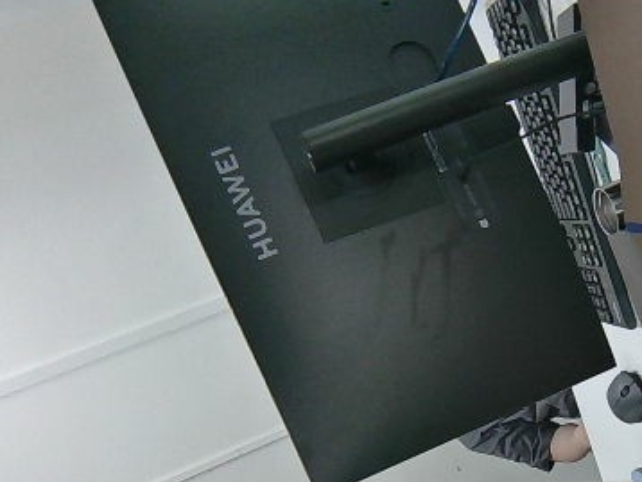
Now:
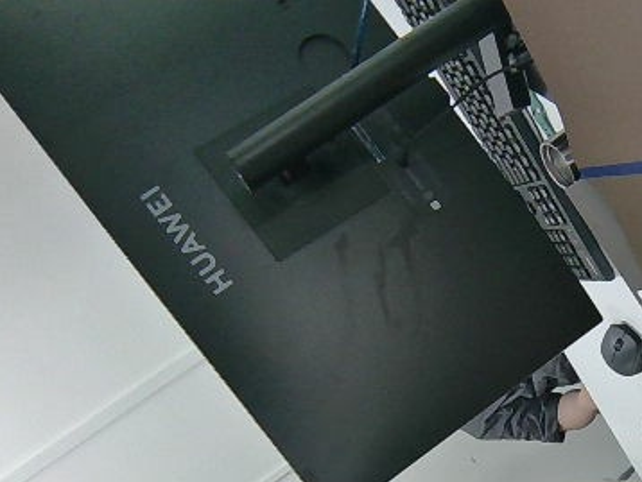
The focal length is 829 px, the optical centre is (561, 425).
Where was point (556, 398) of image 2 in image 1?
[553, 428]
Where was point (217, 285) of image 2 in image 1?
[263, 251]
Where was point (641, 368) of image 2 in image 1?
[641, 418]
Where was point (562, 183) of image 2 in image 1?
[606, 229]
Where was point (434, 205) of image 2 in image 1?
[483, 222]
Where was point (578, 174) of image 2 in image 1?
[623, 225]
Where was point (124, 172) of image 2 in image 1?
[201, 127]
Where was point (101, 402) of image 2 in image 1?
[112, 330]
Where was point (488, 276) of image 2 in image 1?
[518, 301]
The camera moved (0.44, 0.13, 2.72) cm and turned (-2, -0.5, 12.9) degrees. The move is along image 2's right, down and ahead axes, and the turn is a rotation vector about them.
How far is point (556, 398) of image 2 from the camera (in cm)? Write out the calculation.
Match in image 1: (553, 428)
Lens distortion: small
Without the rotation = (553, 428) rotated by (2, 0.5, -12.9) degrees = (558, 400)
Disparity in x = 558 - 556 = 2 px, too small to triangulate
Depth by eye ≈ 208.2 cm
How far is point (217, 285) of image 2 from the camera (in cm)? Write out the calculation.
Match in image 1: (263, 251)
Lens distortion: small
Without the rotation = (263, 251) rotated by (2, 0.5, -12.9) degrees = (235, 292)
Disparity in x = 235 - 217 = 18 px
Pixels from centre = 235 - 561 = -326 px
Depth = (focal length · move right - pixels from centre · move ahead) / disparity = (829 · 0.44 - (-326) · 2.72) / 18 = (364.76 - (-886.72)) / 18 = 1251.48 / 18 = 69.5 cm
